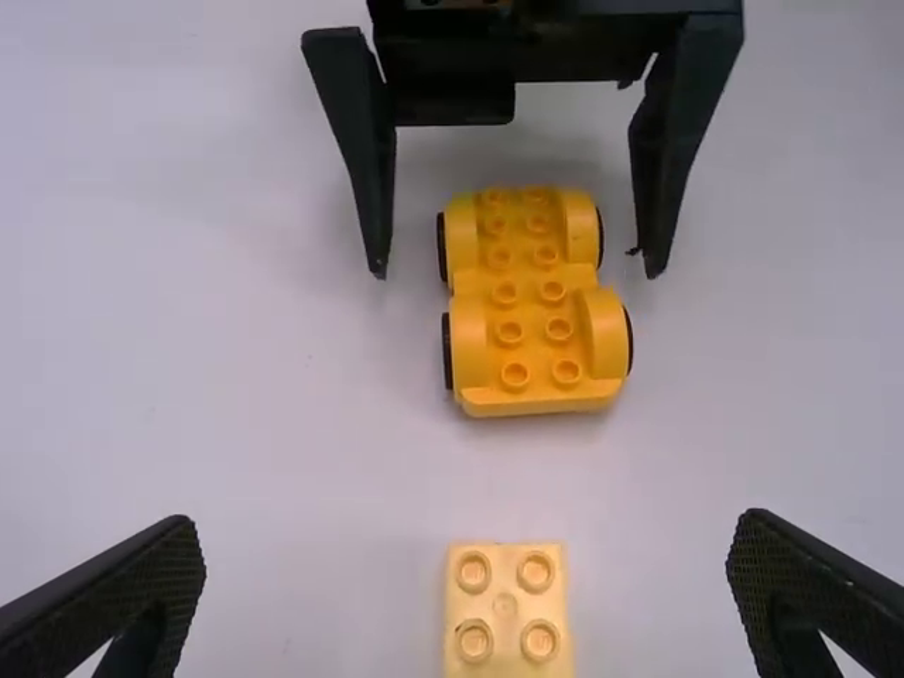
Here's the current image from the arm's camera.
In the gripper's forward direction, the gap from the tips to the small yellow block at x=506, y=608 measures 2.4 cm.
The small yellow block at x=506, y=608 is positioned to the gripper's right.
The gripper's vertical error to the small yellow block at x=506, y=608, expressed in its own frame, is 4.7 cm down.
